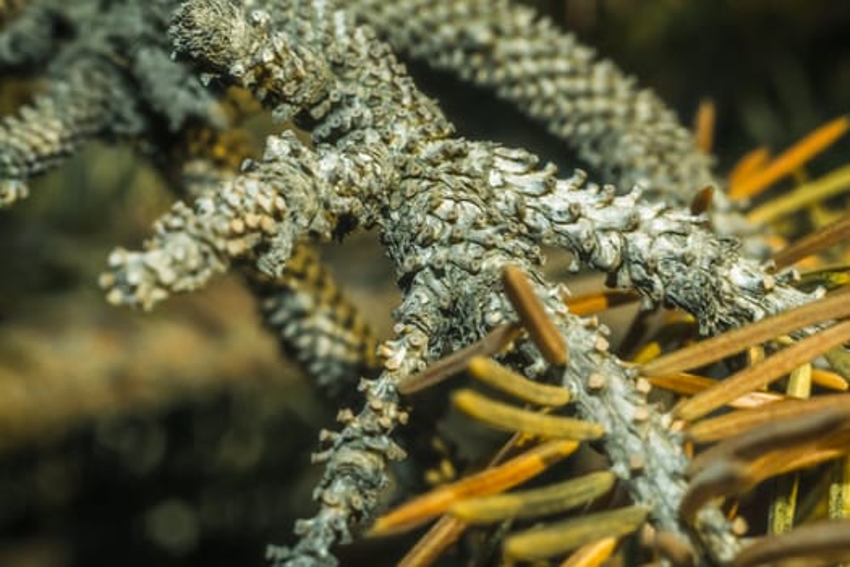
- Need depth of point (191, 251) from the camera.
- 8.8 cm
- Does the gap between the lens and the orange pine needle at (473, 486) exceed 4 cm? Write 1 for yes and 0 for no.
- 1
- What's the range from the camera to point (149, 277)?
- 8.6 cm
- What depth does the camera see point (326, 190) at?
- 9.7 cm
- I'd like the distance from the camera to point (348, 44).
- 10.9 cm
